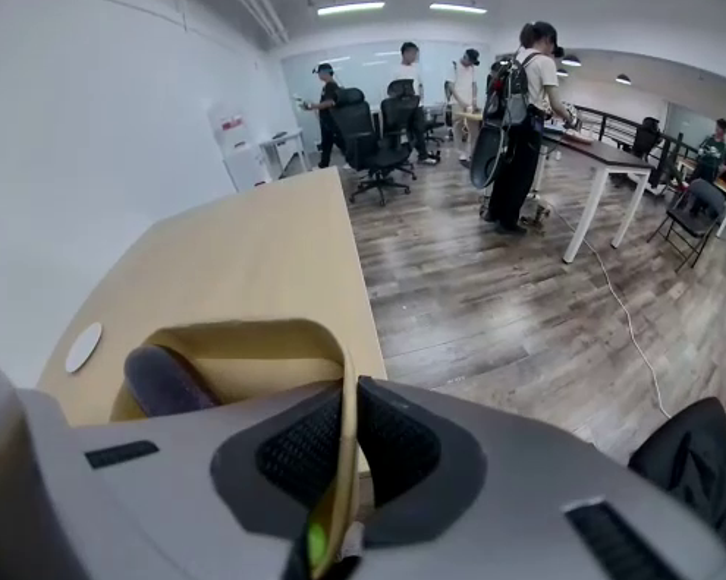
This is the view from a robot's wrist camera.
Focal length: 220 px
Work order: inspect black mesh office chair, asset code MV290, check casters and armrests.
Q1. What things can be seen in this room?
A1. There are tables, office chairs, a folding chair, several people, a white cable on the floor and a gripper in the foreground.

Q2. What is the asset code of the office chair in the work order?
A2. MV290

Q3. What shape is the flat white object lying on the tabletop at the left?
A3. Round, like a disc

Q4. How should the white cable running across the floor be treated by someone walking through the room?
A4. Step over it carefully

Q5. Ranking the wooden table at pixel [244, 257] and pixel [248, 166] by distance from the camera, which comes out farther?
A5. Pixel [248, 166]

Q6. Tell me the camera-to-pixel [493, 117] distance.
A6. 3.2 ft

